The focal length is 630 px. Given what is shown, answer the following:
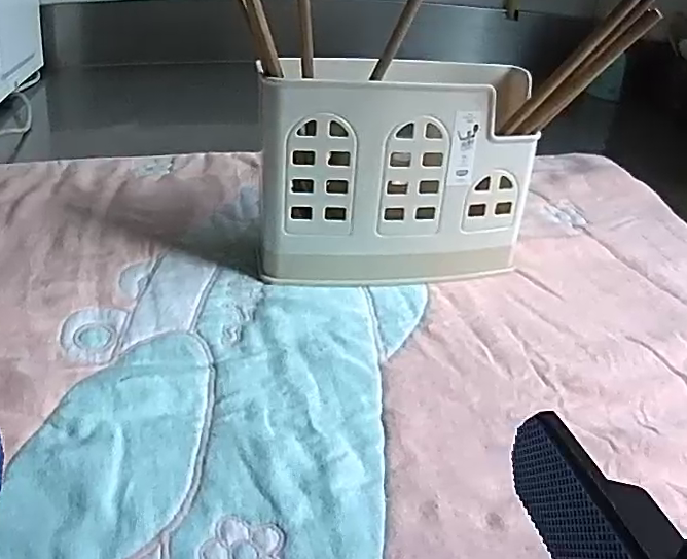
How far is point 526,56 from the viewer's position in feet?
3.897

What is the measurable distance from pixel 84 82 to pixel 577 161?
2.445 feet

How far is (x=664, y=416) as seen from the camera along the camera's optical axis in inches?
13.40

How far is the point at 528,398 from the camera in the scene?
13.80 inches

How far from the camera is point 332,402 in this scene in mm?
341

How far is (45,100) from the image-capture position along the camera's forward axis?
0.836 meters

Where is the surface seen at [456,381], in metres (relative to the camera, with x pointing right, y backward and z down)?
(0.066, -0.361, 0.059)

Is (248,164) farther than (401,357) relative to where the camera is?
Yes

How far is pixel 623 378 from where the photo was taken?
36.9cm

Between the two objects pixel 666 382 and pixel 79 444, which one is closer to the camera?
pixel 79 444

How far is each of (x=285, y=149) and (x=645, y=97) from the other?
948 mm

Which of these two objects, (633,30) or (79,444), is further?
(633,30)

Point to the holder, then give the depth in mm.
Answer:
(392, 180), 409 mm

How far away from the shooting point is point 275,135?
38.4 cm

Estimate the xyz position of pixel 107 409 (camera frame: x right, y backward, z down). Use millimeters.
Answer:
(-123, -314, 70)

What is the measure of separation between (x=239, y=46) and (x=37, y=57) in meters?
0.363

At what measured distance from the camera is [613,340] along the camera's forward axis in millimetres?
402

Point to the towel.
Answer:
[613, 396]

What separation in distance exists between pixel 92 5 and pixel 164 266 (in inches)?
31.29
